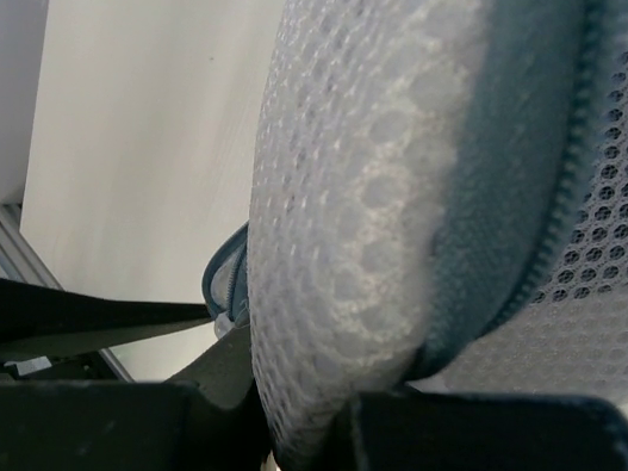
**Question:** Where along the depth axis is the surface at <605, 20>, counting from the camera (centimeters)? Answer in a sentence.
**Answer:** The distance between the lens and the surface at <605, 20> is 5.2cm.

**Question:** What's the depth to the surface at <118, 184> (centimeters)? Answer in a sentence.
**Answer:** The surface at <118, 184> appears at a camera distance of 41.6cm.

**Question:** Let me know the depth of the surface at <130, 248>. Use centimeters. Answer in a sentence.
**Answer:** The surface at <130, 248> sits 41.4cm from the camera.

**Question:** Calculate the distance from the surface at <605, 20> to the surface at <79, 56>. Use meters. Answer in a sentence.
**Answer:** The vector from the surface at <605, 20> to the surface at <79, 56> has a length of 0.487m.

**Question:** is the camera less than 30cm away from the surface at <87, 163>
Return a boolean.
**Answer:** False

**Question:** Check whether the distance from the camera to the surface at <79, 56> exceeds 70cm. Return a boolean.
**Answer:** False

